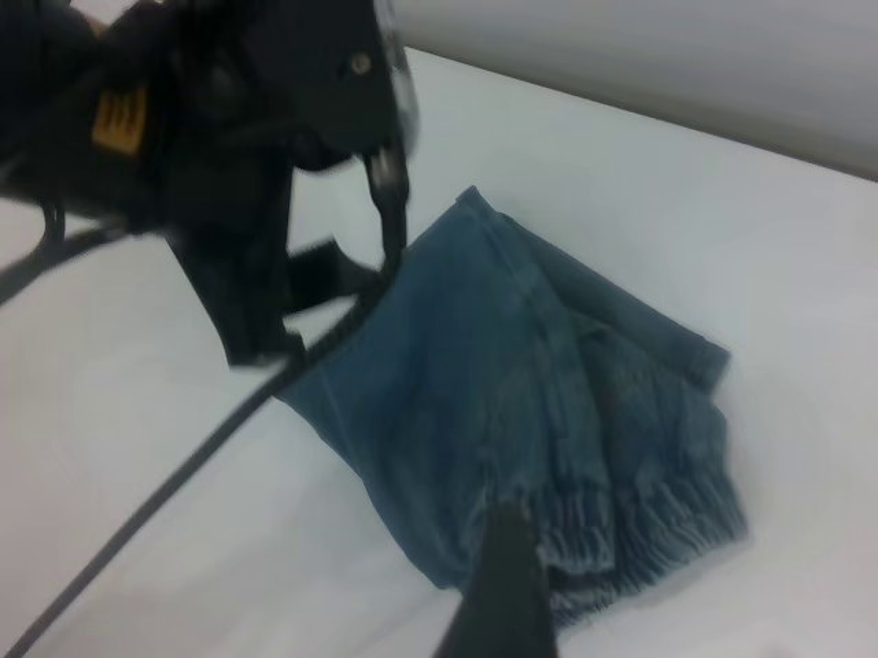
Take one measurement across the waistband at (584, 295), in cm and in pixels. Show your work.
Actual size ≈ 3.1 cm
Endpoints: (576, 309), (598, 274)
Size in the image = √((598 − 576)² + (309 − 274)²) = 41 px
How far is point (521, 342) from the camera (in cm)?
57.6
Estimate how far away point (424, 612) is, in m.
0.54
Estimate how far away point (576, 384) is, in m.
0.54
